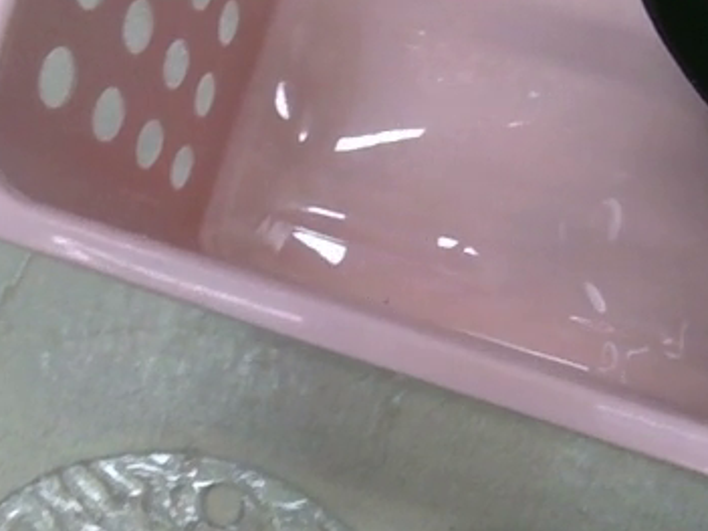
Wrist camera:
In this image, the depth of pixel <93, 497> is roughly 19.0 cm.
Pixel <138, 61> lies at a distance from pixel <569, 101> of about 8.9 cm.
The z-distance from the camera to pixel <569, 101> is 18.6 cm.
